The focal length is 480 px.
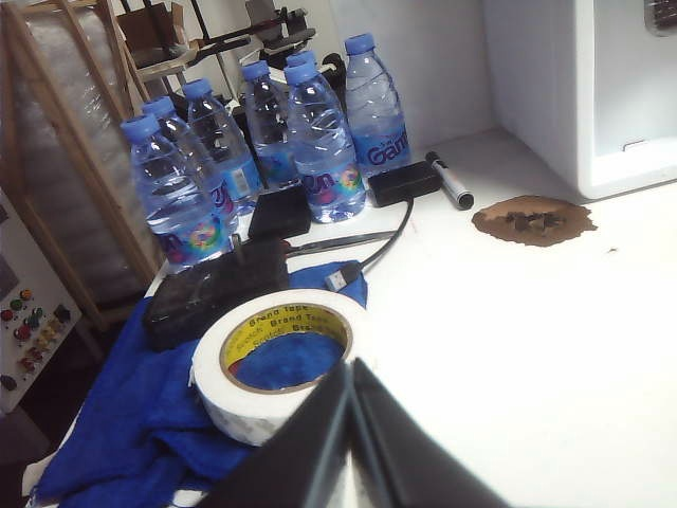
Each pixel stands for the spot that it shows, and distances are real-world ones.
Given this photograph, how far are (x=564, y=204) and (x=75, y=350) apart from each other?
2.140m

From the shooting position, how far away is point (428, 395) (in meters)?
0.311

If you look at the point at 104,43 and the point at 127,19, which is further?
the point at 127,19

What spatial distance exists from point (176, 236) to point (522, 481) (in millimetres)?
393

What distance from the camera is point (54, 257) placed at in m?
2.013

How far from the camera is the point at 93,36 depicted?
210.7 centimetres

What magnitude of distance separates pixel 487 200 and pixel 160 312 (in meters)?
0.332

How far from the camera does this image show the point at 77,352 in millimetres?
2026

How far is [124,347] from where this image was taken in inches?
16.61

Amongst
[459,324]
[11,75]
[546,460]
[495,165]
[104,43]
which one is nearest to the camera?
[546,460]

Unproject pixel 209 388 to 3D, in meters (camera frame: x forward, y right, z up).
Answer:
(0.297, -0.085, -0.083)

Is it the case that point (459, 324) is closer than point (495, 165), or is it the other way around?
point (459, 324)

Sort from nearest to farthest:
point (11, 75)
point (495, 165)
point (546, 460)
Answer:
point (546, 460) → point (495, 165) → point (11, 75)

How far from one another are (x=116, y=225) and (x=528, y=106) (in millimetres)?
1890

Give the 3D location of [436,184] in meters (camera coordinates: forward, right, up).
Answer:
(0.547, 0.101, 0.081)

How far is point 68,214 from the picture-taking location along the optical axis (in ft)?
6.544

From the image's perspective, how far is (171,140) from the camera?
53.5 centimetres

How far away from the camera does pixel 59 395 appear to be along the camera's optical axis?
1.842 m

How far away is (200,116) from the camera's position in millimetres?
599

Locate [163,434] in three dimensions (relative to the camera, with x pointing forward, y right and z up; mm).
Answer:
(312, -119, -116)

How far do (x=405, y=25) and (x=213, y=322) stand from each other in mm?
440

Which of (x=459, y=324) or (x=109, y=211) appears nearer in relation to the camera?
(x=459, y=324)

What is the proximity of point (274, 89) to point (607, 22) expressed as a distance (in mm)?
371
